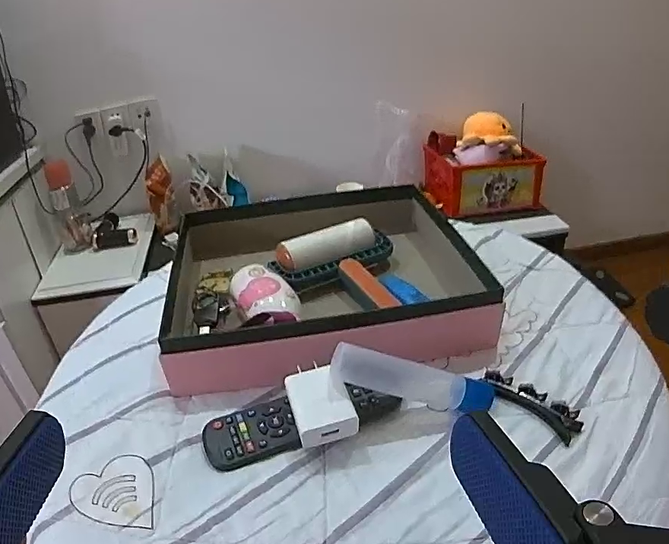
Give the depth of the pink box at (242, 367) relative to the camera. Roughly is fine.
=> 0.35 m
The lint roller at (324, 241) or the blue cap at (477, 396), which one's closer?
=> the blue cap
What's the camera depth reading for the spot at pixel (362, 148)? Roughly is fine.
=> 1.34 m
Distance of the black hair clip at (539, 405) from the lens? Roughly is fine.
=> 0.32 m
